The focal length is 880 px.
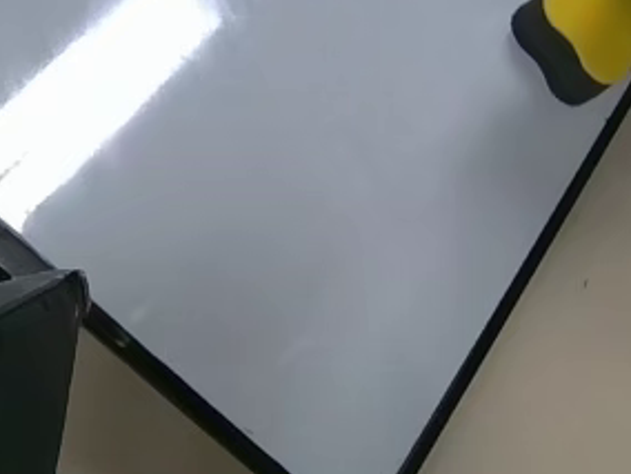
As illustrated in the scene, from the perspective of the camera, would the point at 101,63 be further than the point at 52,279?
Yes

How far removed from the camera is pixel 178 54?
0.213m

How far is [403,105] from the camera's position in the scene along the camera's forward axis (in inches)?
9.56

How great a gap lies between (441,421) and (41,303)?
158mm

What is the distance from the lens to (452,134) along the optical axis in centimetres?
24.9

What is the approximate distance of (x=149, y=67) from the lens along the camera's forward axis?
20.8 cm

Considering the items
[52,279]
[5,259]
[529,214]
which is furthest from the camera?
[529,214]

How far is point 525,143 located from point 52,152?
138 millimetres

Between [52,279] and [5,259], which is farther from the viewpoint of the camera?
[5,259]

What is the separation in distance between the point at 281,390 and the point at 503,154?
0.325 feet

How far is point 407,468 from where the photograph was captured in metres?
0.221

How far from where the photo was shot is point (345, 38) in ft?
0.779

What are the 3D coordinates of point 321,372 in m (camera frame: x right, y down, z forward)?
(0.001, 0.033, 0.215)

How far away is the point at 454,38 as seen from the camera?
0.256 meters

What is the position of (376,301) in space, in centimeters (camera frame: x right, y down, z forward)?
(1.6, 1.7, 22.6)

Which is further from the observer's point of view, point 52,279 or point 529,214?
point 529,214

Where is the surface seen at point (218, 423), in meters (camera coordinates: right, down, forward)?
(-0.022, 0.043, 0.201)

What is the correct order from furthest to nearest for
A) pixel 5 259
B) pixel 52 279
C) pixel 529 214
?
pixel 529 214, pixel 5 259, pixel 52 279

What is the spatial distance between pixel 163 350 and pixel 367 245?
0.062 meters

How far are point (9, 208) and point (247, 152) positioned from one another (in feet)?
0.195

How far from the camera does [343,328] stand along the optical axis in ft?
0.724

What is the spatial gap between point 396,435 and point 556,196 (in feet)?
0.296

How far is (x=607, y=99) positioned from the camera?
0.280 meters
